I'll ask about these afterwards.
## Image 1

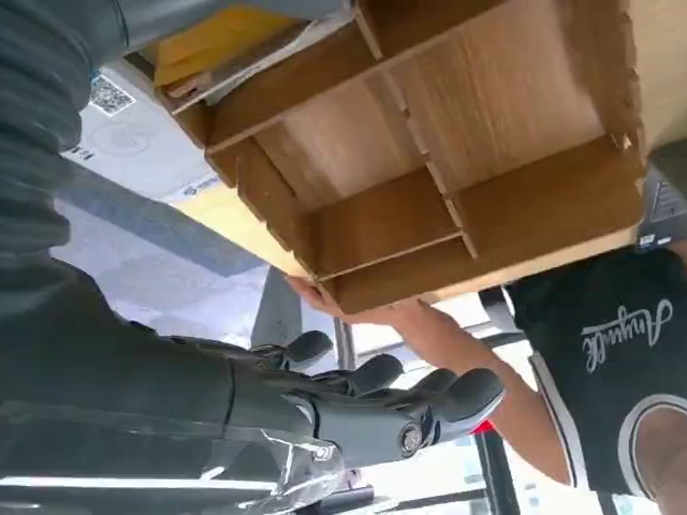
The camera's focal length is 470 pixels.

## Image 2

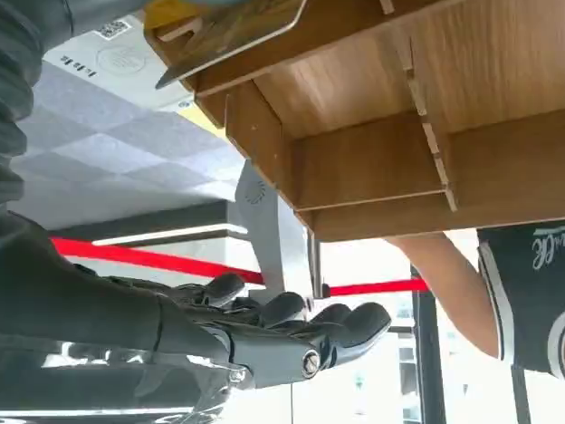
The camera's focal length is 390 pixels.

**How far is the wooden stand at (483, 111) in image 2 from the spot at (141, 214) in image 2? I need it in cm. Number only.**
400.4

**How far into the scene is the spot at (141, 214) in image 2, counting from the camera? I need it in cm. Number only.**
393.2

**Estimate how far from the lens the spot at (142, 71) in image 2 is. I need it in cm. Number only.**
26.0

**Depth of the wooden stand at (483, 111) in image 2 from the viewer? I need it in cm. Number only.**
23.1

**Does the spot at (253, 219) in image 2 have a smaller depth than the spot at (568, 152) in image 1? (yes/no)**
no

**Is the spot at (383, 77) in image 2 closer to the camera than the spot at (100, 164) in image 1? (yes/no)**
yes

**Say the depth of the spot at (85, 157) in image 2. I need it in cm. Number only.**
267.6

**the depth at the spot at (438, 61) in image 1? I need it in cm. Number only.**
24.4

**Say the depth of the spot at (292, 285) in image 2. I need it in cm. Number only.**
145.1

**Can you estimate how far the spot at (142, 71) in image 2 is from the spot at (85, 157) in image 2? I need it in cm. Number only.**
273.4

